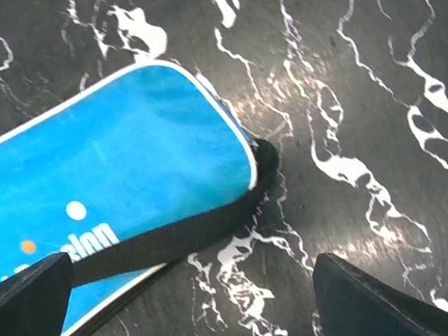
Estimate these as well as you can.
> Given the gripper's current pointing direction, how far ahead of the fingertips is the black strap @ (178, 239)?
Approximately 53 millimeters
